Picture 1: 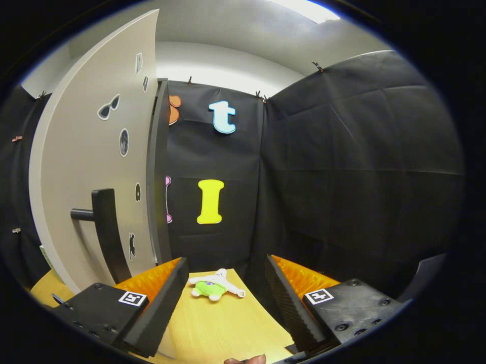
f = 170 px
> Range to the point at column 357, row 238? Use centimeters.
50.7 cm
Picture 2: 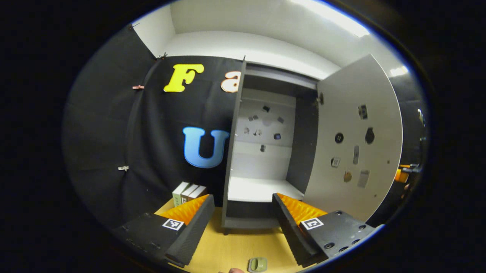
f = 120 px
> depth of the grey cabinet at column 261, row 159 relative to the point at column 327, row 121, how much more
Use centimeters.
32.9 cm
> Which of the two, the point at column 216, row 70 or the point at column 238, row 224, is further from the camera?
the point at column 216, row 70
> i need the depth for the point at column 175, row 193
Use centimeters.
45.7 cm
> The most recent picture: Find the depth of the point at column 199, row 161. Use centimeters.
80.4 cm
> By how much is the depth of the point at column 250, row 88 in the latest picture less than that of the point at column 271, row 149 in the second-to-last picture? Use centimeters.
30.0 cm
